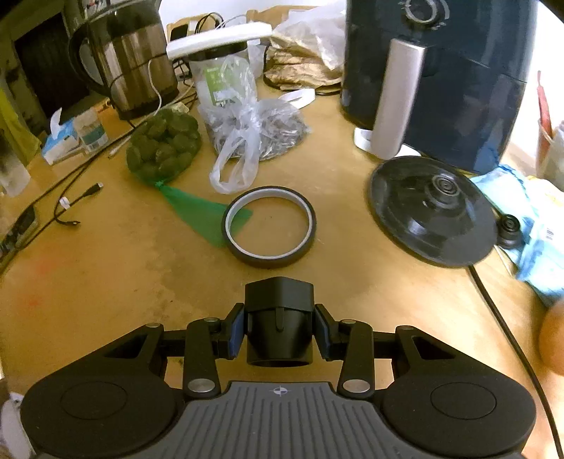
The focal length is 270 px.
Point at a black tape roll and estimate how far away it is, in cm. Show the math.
Location: (290, 257)
Opposite edges: (221, 227), (316, 227)
Apparent size = 316 - 221 = 95 px
True size ≈ 8.5 cm
Distance from the camera = focal length × true size / apparent size = 270 × 8.5 / 95 = 24.2 cm
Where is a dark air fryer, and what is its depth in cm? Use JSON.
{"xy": [441, 70], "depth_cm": 18.9}
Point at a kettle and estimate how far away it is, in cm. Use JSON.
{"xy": [132, 87], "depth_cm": 40.7}
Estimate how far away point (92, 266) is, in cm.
24.0
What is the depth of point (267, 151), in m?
0.306
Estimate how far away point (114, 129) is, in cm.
43.6
